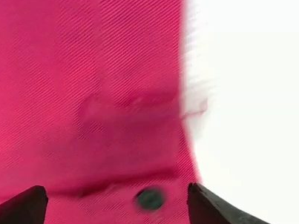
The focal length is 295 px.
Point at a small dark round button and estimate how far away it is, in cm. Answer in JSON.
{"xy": [148, 198], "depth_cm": 20.6}
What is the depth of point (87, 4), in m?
0.17
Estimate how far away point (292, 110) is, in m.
0.18
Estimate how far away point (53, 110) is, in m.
0.20
